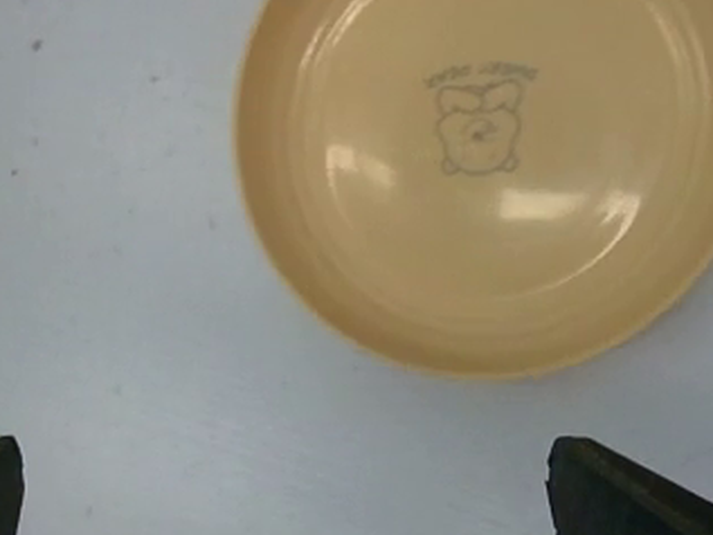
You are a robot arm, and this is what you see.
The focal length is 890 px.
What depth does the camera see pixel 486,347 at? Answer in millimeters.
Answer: 348
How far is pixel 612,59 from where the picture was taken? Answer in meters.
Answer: 0.340
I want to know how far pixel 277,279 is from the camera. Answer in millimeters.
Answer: 390
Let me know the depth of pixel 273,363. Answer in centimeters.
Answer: 39.0
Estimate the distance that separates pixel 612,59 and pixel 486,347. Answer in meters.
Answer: 0.117
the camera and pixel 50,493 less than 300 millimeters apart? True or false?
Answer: False
